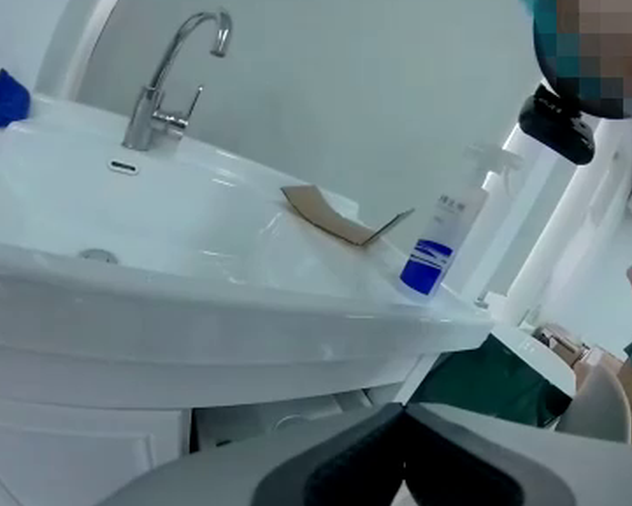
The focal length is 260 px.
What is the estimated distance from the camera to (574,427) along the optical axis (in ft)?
1.172

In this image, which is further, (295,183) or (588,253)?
(588,253)

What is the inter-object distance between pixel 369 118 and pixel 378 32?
0.281 meters

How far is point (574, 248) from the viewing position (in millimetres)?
1904

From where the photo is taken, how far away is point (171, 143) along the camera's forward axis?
19.74 inches

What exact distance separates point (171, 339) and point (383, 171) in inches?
36.89

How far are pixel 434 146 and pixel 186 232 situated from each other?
0.959 meters

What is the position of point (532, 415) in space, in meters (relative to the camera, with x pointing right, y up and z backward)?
(0.638, -0.512, -0.540)

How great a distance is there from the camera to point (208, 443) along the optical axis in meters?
0.269

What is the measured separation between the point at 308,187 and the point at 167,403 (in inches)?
20.17

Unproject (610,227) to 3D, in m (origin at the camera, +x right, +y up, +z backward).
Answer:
(3.435, 0.422, -1.914)

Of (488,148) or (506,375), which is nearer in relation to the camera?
(488,148)

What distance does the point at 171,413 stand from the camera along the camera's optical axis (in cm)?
22.6

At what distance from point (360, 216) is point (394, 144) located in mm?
297

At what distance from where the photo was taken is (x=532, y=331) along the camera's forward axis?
2.019 m

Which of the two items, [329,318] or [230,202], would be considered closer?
[329,318]

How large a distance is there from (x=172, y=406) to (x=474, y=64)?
4.352ft

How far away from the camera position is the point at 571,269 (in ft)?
6.265

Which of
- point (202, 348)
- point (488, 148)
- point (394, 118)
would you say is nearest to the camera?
point (202, 348)

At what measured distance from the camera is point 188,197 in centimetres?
44.9

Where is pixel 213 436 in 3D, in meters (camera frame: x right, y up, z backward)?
(-0.134, -0.208, -0.279)

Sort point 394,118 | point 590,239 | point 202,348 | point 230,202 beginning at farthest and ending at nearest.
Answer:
point 590,239, point 394,118, point 230,202, point 202,348

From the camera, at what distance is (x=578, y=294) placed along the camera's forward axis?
2341mm
